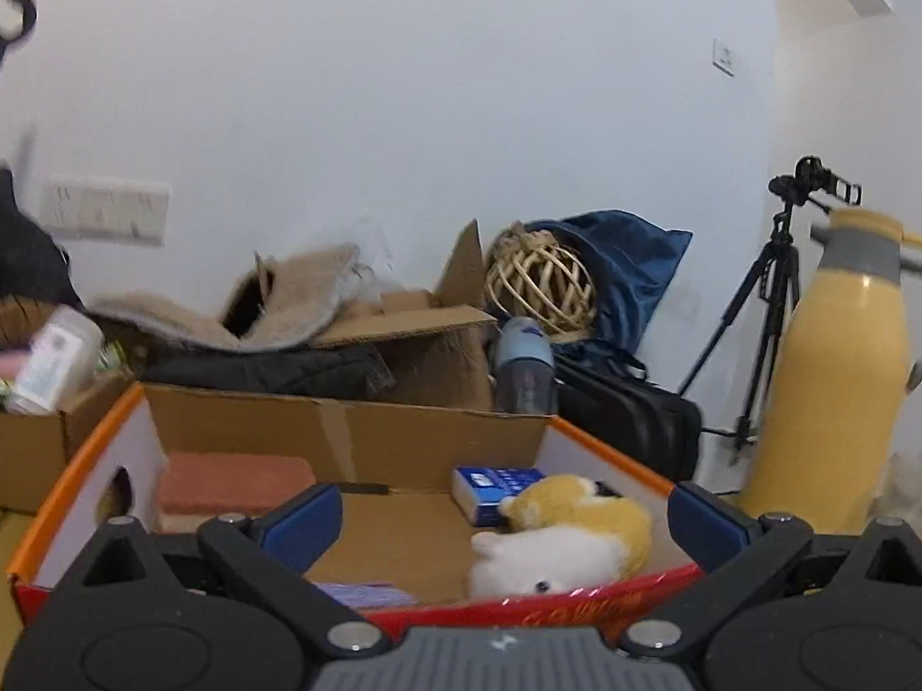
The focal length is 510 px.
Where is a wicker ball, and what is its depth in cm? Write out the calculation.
Pixel: (537, 279)
Endpoints: (491, 255), (595, 307)
Apparent size = √((595 - 491)² + (307 - 255)²) = 116 px
Real size ≈ 20.3 cm
Distance = focal length · real size / apparent size = 510 · 20.3 / 116 = 89.2 cm
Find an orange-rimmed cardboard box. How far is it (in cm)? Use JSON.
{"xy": [392, 458], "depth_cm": 37.8}
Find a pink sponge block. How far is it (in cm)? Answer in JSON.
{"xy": [202, 486], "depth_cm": 25.7}
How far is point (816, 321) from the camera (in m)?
0.395
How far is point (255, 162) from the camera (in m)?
0.742
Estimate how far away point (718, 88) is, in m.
1.129
